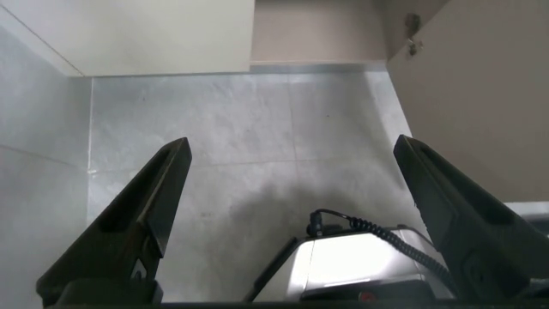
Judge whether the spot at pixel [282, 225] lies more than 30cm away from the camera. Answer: Yes
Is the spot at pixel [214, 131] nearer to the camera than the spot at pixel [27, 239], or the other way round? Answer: spot at pixel [27, 239]
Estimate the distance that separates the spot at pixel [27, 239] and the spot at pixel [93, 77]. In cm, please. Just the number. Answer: 42.1
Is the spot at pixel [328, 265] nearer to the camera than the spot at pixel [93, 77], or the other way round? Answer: spot at pixel [328, 265]
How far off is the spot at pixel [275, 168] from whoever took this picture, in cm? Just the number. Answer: 77.3
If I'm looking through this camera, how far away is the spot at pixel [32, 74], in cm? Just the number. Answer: 51.1
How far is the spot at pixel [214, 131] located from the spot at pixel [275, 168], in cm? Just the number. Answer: 19.6
